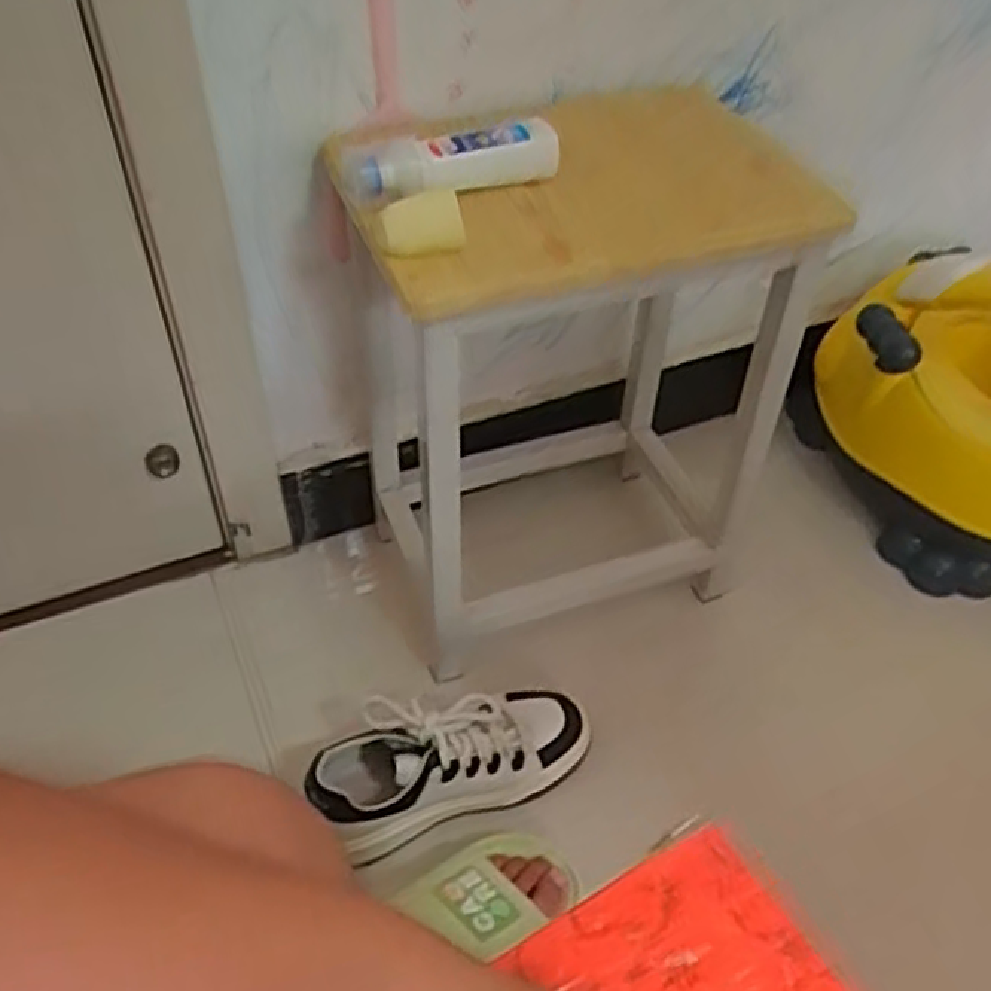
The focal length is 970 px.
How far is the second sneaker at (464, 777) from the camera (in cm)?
80.4
